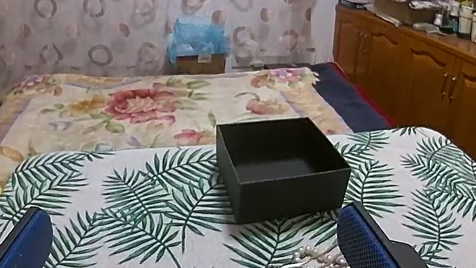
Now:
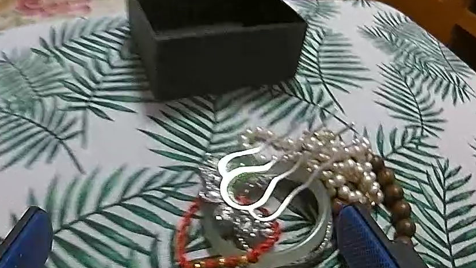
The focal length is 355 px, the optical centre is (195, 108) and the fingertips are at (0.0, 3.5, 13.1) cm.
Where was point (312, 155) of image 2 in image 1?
out of view
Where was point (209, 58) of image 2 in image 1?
[277, 197]
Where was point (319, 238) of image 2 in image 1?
out of view
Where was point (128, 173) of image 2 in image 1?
out of view
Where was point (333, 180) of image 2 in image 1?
out of view
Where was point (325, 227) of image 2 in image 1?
out of view
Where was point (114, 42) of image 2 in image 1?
[205, 172]
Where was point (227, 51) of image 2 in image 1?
[291, 190]
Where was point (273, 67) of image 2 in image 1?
[323, 201]
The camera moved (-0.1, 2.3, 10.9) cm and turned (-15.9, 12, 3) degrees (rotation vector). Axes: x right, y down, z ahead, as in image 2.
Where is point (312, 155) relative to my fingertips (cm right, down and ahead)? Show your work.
In image 1: out of view, so can't triangulate
Depth ≈ 21.3 cm
Right of the camera ≈ 7.3 cm
Down from the camera ≈ 3.0 cm
Offset = (right, down, depth) - fingertips = (7.3, 3.0, 21.3) - (0.0, 3.5, 13.1) = (7.3, -0.5, 8.2) cm
Between the fingers? no
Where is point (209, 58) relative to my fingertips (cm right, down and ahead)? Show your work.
In image 1: (277, 197)
Lens distortion: too large to triangulate
Depth ≈ 26.0 cm
Right of the camera = (x - centre x) × depth / focal length = (209 - 195) × 26.0 / 355 = 1.0 cm
Down from the camera = (y - centre y) × depth / focal length = (58 - 108) × 26.0 / 355 = -3.7 cm
Offset = (right, down, depth) - fingertips = (1.0, -3.7, 26.0) - (0.0, 3.5, 13.1) = (1.0, -7.2, 12.9) cm
Between the fingers? no
